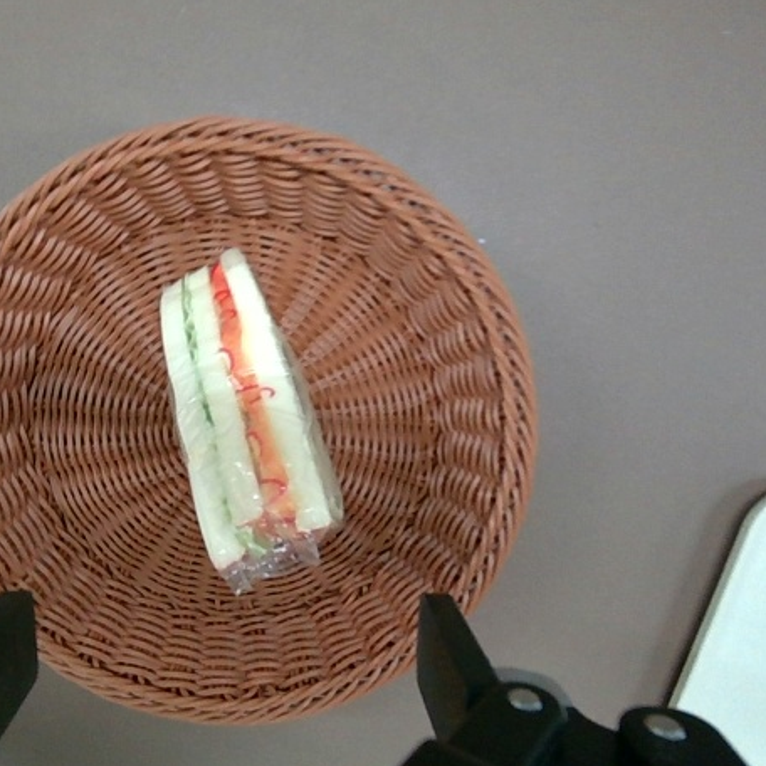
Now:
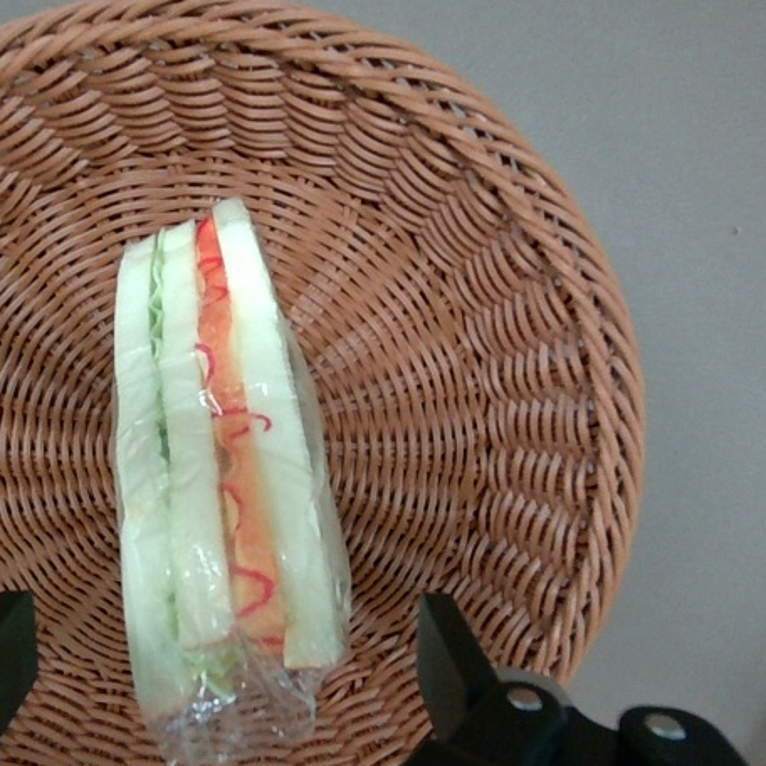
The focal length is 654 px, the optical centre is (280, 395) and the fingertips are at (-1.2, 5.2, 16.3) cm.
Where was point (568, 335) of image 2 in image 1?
[471, 313]
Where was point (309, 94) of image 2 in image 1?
[276, 174]
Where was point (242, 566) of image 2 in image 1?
[265, 478]
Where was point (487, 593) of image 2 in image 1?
[448, 507]
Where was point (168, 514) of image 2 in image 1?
[216, 452]
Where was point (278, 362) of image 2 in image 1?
[275, 353]
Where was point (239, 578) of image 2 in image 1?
[264, 484]
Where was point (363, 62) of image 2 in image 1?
[309, 152]
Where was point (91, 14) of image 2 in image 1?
[128, 143]
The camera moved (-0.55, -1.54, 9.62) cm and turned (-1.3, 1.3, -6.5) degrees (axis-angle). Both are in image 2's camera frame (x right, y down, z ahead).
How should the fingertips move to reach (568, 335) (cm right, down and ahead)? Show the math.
Same point in image 1: (471, 313)
Lens distortion: small
Corrected for the turn = (471, 313) rotated by (1.3, -1.3, 6.5) degrees = (464, 320)
Parallax in x = 464 - 568 = -104 px
Pixels from centre = 464 - 280 = 184 px
Depth = (focal length * move right - pixels from centre * move ahead) / parallax = (654 * (-0.55) - 184 * 9.62) / (-104) = (-359.7 - 1770.08) / (-104) = -2129.78 / (-104) = 20.5 cm
Right of the camera = (x - centre x) * depth / focal length = (568 - 280) * 20.5 / 654 = 9.0 cm
Down from the camera = (y - centre y) * depth / focal length = (335 - 395) * 20.5 / 654 = -1.9 cm
From the fingertips = (right, down, depth) - fingertips = (9.0, -1.9, 20.5) - (-1.2, 5.2, 16.3) = (10.2, -7.1, 4.2) cm
Between the fingers? no
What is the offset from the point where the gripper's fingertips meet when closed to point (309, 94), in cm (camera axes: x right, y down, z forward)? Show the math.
Same point in image 1: (276, 174)
Lens distortion: small
Corrected for the turn = (276, 174) rotated by (1.3, -1.3, 6.5) degrees = (287, 158)
Parallax in y = 158 - 94 = 64 px
Pixels from centre = 158 - 395 = -237 px
Depth = (focal length * move down - pixels from centre * move ahead) / parallax = (654 * (-1.54) - (-237) * 9.62) / 64 = (-1007.16 - (-2279.94)) / 64 = 1272.78 / 64 = 19.9 cm
Right of the camera = (x - centre x) * depth / focal length = (309 - 280) * 19.9 / 654 = 0.9 cm
Down from the camera = (y - centre y) * depth / focal length = (94 - 395) * 19.9 / 654 = -9.2 cm
From the fingertips = (right, down, depth) - fingertips = (0.9, -9.2, 19.9) - (-1.2, 5.2, 16.3) = (2.1, -14.4, 3.6) cm
Between the fingers? no
